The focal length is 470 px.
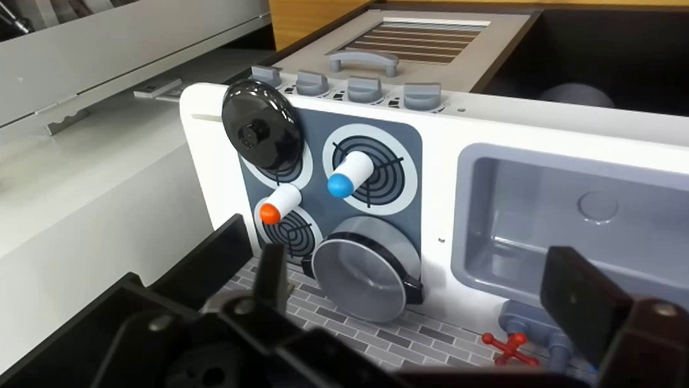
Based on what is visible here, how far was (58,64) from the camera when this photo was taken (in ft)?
2.753

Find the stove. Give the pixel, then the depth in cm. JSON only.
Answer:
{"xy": [317, 193], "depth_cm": 60.4}

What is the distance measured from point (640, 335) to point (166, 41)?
1095 millimetres

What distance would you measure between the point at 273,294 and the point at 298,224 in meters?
0.531

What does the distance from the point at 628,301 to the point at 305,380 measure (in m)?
0.091

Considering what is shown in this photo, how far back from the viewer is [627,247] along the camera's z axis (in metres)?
0.512

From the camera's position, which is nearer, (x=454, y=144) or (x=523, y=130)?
(x=523, y=130)

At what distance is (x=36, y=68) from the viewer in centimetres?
80.7

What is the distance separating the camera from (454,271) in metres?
0.555

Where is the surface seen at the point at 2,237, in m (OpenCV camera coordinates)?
(-0.562, 0.071, 0.761)

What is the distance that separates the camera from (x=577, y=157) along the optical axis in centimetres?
41.1

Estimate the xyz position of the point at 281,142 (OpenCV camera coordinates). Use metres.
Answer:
(-0.077, -0.062, 0.574)

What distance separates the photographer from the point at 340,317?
0.633 meters

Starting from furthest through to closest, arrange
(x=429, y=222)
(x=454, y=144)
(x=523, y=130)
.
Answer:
(x=429, y=222)
(x=454, y=144)
(x=523, y=130)

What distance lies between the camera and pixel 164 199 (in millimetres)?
971

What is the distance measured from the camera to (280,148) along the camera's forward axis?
57.8 centimetres

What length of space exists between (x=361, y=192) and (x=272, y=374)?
47.5cm

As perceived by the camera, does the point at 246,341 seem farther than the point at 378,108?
No
